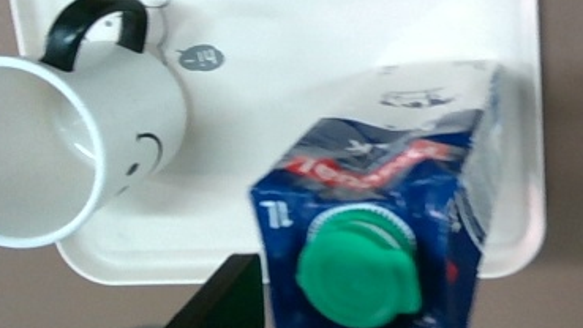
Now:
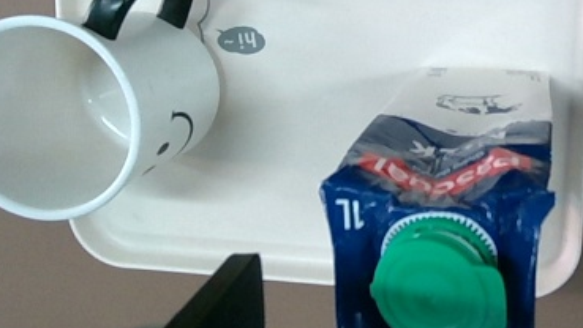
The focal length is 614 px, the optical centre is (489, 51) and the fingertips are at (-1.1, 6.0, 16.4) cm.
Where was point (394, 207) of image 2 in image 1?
[314, 204]
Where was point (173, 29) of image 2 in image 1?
[132, 54]
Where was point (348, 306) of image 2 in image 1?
[282, 297]
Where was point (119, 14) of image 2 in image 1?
[72, 47]
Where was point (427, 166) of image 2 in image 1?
[359, 162]
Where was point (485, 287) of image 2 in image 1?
[397, 269]
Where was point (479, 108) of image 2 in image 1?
[422, 101]
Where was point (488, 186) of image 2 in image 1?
[403, 177]
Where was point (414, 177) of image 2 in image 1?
[343, 174]
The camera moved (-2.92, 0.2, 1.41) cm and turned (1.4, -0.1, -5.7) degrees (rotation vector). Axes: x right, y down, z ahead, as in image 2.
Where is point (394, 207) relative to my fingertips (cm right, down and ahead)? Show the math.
Match in image 1: (314, 204)
Lens distortion: small
Corrected for the turn = (314, 204) rotated by (-1.4, 0.1, 5.7) degrees = (299, 202)
Shift in x = 299 - 394 = -95 px
Pixels from centre = 299 - 489 = -190 px
Depth = (focal length * move right - pixels from centre * move ahead) / shift = (614 * (-2.92) - (-190) * 1.41) / (-95) = (-1792.88 - (-267.9)) / (-95) = -1524.98 / (-95) = 16.1 cm
Right of the camera = (x - centre x) * depth / focal length = (394 - 489) * 16.1 / 614 = -2.5 cm
Down from the camera = (y - centre y) * depth / focal length = (207 - 51) * 16.1 / 614 = 4.1 cm
Offset = (right, down, depth) - fingertips = (-2.5, 4.1, 16.1) - (-1.1, 6.0, 16.4) = (-1.4, -1.9, -0.3) cm
Between the fingers? no
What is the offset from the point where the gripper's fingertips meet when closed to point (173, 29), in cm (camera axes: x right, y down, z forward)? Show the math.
Match in image 1: (132, 54)
Lens distortion: small
Corrected for the turn = (132, 54) rotated by (-1.4, 0.1, 5.7) degrees = (134, 34)
Shift in x = 134 - 173 = -39 px
Pixels from centre = 134 - 489 = -355 px
Depth = (focal length * move right - pixels from centre * move ahead) / shift = (614 * (-2.92) - (-355) * 1.41) / (-39) = (-1792.88 - (-500.55)) / (-39) = -1292.33 / (-39) = 33.1 cm
Right of the camera: about -17.2 cm
Down from the camera: about -1.2 cm
Offset = (right, down, depth) - fingertips = (-17.2, -1.2, 33.1) - (-1.1, 6.0, 16.4) = (-16.1, -7.2, 16.7) cm
Between the fingers? no
